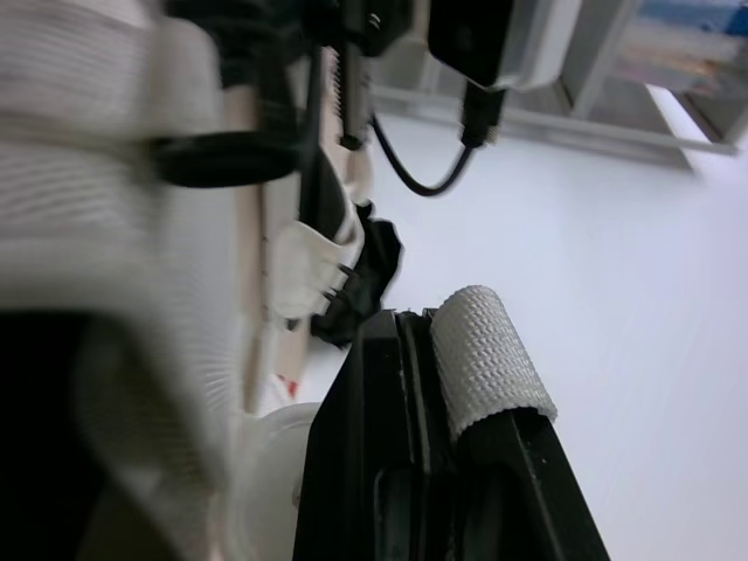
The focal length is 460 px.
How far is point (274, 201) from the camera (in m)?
0.30
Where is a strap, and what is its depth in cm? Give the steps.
Pixel: (491, 364)
Edge pixels: (439, 369), (526, 351)
Span in the image = √((526 - 439)² + (369 - 351)²) = 89 px
Actual span ≈ 1.3 cm
Depth = focal length · actual span / span in the image = 460 · 1.3 / 89 = 6.7 cm
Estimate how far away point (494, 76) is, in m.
0.15
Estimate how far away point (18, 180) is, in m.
0.08
